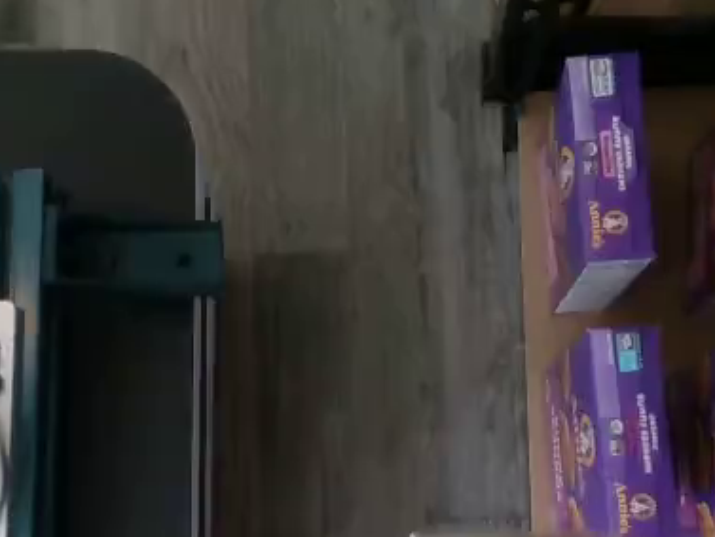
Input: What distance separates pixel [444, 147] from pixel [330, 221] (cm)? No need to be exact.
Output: about 12 centimeters
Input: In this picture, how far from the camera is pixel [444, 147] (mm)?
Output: about 1054 millimeters
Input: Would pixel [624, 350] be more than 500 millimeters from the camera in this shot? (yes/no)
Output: yes
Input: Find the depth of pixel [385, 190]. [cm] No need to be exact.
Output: about 105 centimeters
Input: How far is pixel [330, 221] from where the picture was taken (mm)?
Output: about 1039 millimeters
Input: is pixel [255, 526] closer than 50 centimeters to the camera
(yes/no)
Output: no
